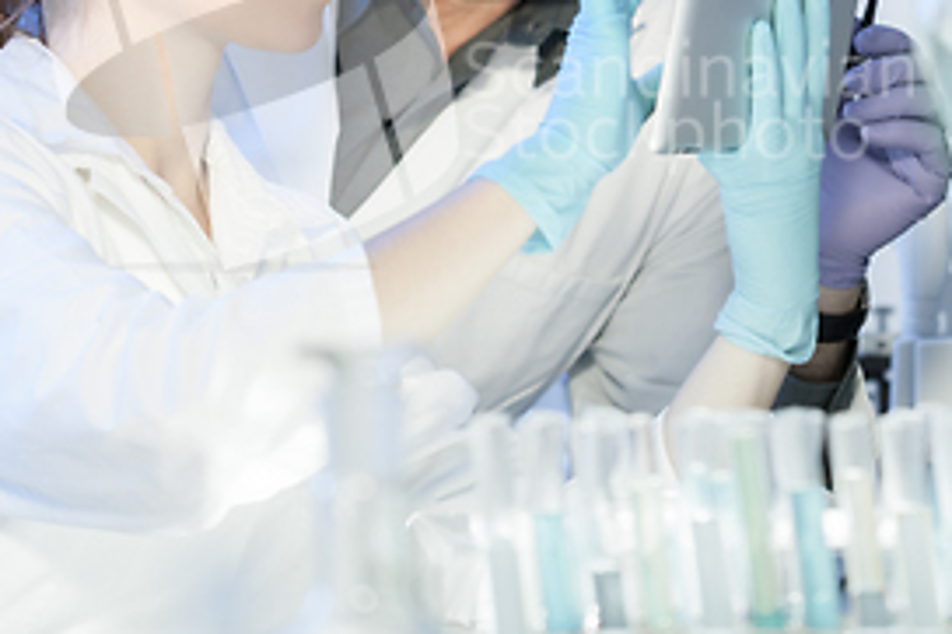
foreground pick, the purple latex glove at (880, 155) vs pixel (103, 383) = pixel (103, 383)
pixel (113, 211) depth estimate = 4.9 ft
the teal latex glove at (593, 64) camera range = 4.9 ft
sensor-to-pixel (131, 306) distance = 4.4 ft
